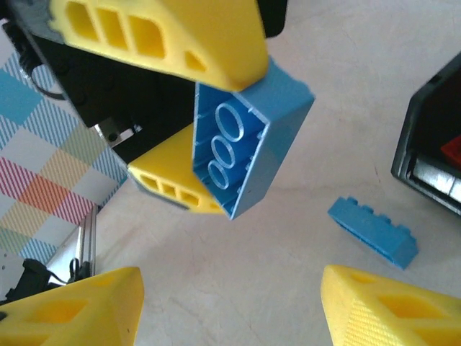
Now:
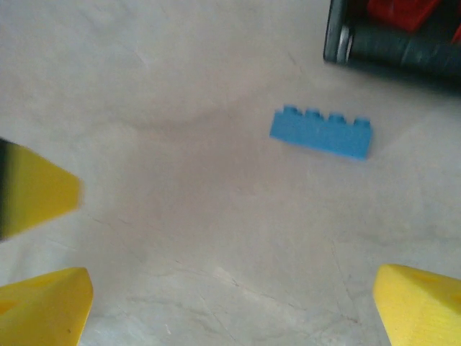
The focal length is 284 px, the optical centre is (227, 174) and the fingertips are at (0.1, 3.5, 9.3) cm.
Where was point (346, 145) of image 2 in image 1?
[381, 240]
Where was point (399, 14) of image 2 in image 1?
out of view
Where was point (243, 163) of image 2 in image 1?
[303, 232]
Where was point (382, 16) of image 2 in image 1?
[456, 160]
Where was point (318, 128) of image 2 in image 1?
[365, 218]
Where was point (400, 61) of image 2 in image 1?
[449, 193]
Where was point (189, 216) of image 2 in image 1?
[245, 255]
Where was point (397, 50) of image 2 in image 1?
[446, 182]
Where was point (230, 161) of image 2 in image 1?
[295, 227]
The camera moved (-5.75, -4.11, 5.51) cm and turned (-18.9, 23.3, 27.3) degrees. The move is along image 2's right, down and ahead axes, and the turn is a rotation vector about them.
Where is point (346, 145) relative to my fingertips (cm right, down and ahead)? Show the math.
In image 1: (381, 240)
Lens distortion: small
Corrected for the turn = (381, 240) rotated by (18.9, -23.3, -27.3) degrees = (247, 101)
Shift in x = 247 - 346 = -99 px
Pixels from centre = 247 - 227 = 20 px
Depth = (focal length × move right - pixels from centre × move ahead) / shift = (284 × (-5.75) - 20 × 5.51) / (-99) = (-1633 - 110.2) / (-99) = -1743.2 / (-99) = 17.6 cm
Right of the camera = (x - centre x) × depth / focal length = (346 - 227) × 17.6 / 284 = 7.4 cm
Down from the camera = (y - centre y) × depth / focal length = (145 - 174) × 17.6 / 284 = -1.8 cm
Offset = (right, down, depth) - fingertips = (7.4, -1.8, 17.6) - (0.1, 3.5, 9.3) = (7.3, -5.3, 8.3) cm
Would the fingertips close on that exact spot? no
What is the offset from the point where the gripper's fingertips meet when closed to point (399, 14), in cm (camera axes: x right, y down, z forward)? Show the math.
In image 1: out of view, so can't triangulate
Depth by eye ≈ 16.6 cm
Right of the camera ≈ 10.2 cm
Down from the camera ≈ -9.4 cm
Offset = (right, down, depth) - fingertips = (10.2, -9.4, 16.6) - (0.1, 3.5, 9.3) = (10.1, -12.9, 7.3) cm
Would the fingertips close on that exact spot? no
